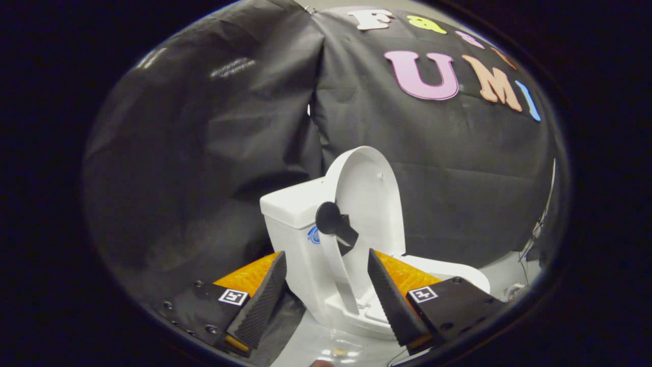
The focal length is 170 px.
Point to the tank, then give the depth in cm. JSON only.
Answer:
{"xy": [293, 204], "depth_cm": 25.8}

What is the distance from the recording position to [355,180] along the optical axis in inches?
14.60

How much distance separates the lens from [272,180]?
42.7 cm

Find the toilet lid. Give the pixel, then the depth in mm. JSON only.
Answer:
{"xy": [369, 199], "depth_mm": 422}

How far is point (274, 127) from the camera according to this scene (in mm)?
432

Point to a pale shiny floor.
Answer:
(316, 346)

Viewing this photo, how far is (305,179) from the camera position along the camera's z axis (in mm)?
536

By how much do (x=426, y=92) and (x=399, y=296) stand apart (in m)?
0.740

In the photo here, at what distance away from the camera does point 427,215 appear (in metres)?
0.642

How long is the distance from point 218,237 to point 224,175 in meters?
0.161

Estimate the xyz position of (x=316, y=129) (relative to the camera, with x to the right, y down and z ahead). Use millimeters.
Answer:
(-58, -290, 650)

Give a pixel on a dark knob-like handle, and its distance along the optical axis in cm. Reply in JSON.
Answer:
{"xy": [334, 222], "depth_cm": 23.8}

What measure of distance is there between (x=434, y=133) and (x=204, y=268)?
2.872 feet

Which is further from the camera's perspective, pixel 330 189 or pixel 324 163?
pixel 324 163

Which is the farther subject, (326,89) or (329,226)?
(326,89)

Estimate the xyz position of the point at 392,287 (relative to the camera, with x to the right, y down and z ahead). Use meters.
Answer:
(0.039, 0.070, 0.083)

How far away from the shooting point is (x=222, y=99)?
29.3 cm

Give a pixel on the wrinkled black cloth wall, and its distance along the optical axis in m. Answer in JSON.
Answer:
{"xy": [204, 153], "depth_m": 0.281}

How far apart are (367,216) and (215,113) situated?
0.486 meters

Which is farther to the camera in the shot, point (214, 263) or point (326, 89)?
point (326, 89)

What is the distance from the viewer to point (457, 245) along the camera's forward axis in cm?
61.1

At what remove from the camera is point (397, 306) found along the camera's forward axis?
66 millimetres
